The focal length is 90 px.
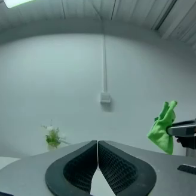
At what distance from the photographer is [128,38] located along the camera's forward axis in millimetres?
1024

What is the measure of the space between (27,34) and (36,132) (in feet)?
4.356

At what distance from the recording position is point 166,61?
0.999m

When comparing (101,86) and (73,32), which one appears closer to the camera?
(101,86)

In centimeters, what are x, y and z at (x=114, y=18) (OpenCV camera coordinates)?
(25.7, -120.1, 109.9)

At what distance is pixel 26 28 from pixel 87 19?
0.978m

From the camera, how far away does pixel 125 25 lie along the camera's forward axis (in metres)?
1.098

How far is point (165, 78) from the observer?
0.926 metres

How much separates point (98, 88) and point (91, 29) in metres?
0.849

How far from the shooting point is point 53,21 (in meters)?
1.027

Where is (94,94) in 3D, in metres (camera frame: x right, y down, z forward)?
(-0.029, -0.035, 0.802)

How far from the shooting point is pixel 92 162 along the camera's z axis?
3.57 inches

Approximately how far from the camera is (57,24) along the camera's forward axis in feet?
3.307

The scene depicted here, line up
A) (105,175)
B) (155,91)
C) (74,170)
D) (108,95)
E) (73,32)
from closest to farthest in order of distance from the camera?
1. (74,170)
2. (105,175)
3. (108,95)
4. (155,91)
5. (73,32)

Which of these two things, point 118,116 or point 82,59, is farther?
point 82,59

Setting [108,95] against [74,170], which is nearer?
[74,170]

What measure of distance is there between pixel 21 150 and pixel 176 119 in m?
1.602

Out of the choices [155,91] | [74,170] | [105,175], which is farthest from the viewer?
[155,91]

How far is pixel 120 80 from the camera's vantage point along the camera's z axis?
2.807ft

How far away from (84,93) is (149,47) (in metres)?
1.052

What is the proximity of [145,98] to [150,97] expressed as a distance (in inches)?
2.40

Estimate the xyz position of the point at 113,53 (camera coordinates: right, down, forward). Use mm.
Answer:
(170, -492, 931)

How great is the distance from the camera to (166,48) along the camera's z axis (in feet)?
3.518
